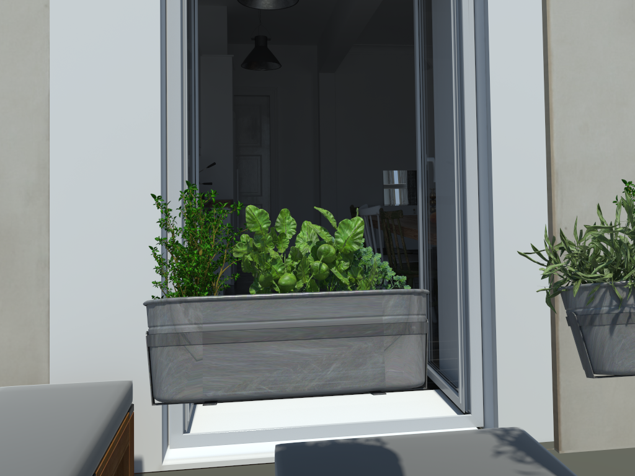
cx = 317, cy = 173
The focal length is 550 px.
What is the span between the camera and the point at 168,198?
2011 mm

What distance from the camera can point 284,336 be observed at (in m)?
0.86

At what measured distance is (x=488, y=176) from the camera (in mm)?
2082

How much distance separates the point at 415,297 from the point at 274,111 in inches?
282

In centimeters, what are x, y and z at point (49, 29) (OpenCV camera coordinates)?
(-91, -49, 187)

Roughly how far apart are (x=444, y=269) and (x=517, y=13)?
10325mm

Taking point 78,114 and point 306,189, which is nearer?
point 78,114

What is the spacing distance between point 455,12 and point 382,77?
6.00 meters

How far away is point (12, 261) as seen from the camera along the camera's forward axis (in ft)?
5.71

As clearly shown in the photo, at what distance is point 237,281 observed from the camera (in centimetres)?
583

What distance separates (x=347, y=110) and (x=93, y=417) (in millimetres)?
6951

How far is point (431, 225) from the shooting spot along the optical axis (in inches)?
448

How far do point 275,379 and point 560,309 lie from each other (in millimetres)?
1471

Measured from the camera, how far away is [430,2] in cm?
1232

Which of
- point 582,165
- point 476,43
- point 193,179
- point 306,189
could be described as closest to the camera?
point 193,179

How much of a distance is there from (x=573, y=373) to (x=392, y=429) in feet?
2.28

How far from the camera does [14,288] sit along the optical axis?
174 cm

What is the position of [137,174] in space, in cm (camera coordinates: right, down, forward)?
(-62, 1, 189)

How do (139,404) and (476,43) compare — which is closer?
(139,404)

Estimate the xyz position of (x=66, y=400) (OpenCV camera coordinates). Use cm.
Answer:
(-70, 63, 152)

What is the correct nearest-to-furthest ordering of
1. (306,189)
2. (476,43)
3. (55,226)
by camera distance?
(55,226) → (476,43) → (306,189)

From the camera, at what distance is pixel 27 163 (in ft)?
5.76

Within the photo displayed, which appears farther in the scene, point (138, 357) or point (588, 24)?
point (588, 24)
